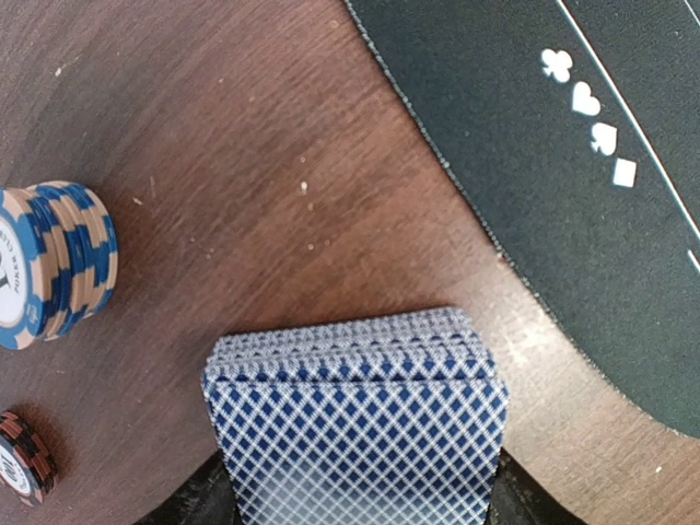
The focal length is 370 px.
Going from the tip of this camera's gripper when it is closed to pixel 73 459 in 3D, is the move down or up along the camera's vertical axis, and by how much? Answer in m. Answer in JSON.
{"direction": "down", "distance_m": 0.020}

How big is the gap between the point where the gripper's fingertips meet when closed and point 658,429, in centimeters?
10.5

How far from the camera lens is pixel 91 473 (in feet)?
0.334

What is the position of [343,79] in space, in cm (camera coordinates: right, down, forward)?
(-0.4, -4.5, 7.7)

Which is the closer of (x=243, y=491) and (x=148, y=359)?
(x=243, y=491)

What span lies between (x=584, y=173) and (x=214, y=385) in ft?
0.322

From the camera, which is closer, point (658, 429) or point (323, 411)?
point (323, 411)

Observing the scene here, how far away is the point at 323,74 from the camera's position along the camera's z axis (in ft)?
0.252

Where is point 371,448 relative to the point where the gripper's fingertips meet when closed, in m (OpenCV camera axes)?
(0.001, -0.016, -0.021)

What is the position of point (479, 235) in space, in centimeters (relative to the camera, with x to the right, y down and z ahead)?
(2.8, -0.9, 8.3)

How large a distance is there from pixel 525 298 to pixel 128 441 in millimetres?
128

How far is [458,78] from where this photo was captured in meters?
0.074

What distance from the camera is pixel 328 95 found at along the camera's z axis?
78mm

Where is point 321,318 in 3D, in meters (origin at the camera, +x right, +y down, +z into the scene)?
(-0.009, 0.011, 0.087)

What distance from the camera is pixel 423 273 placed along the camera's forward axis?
8.5 cm

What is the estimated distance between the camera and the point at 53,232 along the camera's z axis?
6.4 centimetres

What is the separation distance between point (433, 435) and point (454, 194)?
54 millimetres

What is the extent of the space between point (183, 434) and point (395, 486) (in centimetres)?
6.5

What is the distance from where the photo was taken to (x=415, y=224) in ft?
0.272

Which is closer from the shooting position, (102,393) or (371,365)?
(371,365)

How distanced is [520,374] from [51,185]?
133mm

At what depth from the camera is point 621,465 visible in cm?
9.6

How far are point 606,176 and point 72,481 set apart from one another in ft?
0.703

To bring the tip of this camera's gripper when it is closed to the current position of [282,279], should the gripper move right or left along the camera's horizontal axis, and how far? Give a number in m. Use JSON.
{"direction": "left", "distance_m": 0.019}

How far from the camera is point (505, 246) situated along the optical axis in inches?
3.19
